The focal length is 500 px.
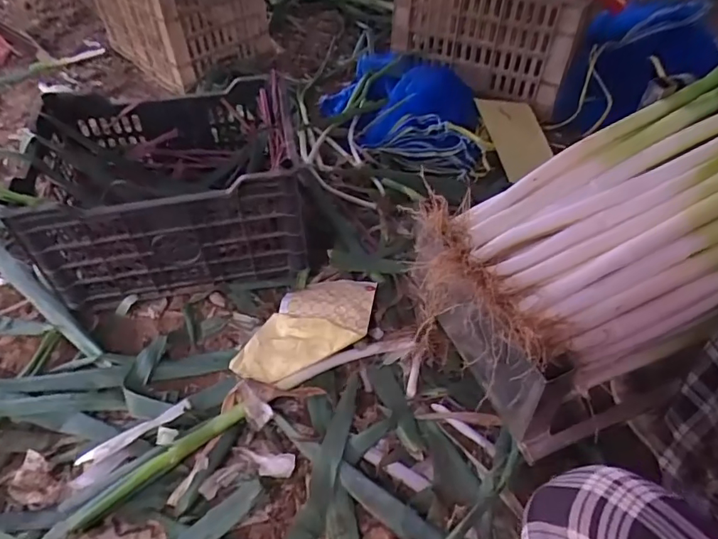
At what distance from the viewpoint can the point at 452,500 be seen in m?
0.723

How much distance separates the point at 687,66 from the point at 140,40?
151.5cm

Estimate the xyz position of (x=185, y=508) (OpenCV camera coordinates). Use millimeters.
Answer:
(-243, 335, 698)

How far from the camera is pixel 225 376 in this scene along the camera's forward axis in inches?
33.20

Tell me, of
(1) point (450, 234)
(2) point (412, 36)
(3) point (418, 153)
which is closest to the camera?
(1) point (450, 234)

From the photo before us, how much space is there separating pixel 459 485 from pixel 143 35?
4.632 feet

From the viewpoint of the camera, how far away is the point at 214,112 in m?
1.035

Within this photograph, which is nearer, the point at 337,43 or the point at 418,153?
the point at 418,153

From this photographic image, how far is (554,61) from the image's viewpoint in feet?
4.253

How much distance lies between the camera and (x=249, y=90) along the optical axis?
103.4 cm

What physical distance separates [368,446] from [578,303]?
37.0cm

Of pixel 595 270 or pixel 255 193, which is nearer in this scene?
pixel 595 270

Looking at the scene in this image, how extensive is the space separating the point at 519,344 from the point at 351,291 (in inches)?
16.80

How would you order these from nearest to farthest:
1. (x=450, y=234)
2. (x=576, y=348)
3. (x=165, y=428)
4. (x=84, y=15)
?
(x=576, y=348) → (x=450, y=234) → (x=165, y=428) → (x=84, y=15)

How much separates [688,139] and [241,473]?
75.7 centimetres

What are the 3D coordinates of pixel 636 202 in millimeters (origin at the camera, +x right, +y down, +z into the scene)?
(333, -80, 598)

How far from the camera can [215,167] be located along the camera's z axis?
110.3cm

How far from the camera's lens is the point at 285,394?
0.802 meters

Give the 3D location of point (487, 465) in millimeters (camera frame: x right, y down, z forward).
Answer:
(197, 298, 761)

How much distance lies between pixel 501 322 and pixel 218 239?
21.49 inches

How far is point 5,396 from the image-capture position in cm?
79.5

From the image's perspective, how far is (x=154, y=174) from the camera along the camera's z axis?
1088mm

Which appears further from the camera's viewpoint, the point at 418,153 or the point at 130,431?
the point at 418,153
